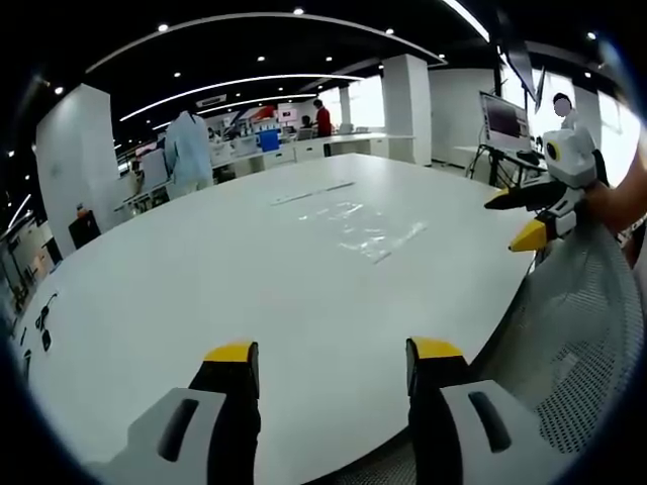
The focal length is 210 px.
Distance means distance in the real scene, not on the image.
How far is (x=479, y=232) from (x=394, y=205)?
22.0cm

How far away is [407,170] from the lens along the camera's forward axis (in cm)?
83.0

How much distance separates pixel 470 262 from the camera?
290 mm

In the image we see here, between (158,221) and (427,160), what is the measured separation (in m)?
4.564

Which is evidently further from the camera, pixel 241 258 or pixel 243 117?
pixel 243 117

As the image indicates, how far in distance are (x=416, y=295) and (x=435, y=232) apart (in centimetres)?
18.2

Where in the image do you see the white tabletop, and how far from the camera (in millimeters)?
(182,274), 331 millimeters

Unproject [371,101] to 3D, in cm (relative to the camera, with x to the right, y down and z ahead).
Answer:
(110.3, -368.3, 460.0)

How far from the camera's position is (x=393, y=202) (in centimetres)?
52.6

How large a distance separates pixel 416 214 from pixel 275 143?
2.452 meters

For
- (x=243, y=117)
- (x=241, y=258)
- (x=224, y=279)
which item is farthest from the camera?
(x=243, y=117)

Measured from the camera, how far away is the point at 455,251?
0.321 metres

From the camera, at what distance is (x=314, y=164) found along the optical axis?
3.568 ft

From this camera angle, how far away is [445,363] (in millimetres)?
72

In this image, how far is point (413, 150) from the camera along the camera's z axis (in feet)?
12.033

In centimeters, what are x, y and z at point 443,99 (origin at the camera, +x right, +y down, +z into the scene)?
(248.7, -312.6, 337.2)

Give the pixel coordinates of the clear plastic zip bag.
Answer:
(366, 228)

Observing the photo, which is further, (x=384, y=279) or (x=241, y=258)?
(x=241, y=258)

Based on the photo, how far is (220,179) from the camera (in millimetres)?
4443
